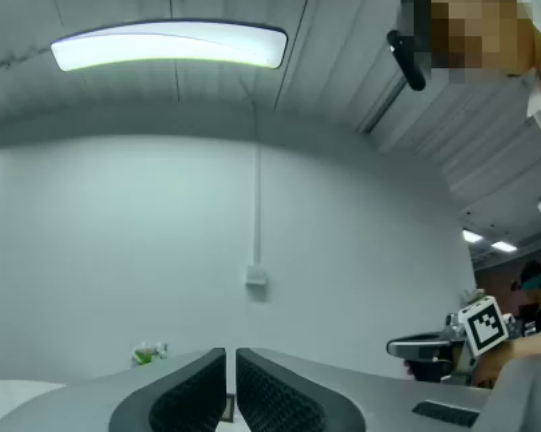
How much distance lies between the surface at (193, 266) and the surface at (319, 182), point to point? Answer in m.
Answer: Estimated: 0.88 metres.
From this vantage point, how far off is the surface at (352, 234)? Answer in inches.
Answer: About 45 inches from the camera.
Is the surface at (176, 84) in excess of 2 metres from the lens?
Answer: No
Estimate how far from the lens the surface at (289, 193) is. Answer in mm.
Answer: It's about 1160 millimetres away.
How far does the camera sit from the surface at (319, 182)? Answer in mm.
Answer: I'd say 1258 millimetres.
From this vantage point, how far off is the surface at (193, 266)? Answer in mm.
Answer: 833 millimetres.
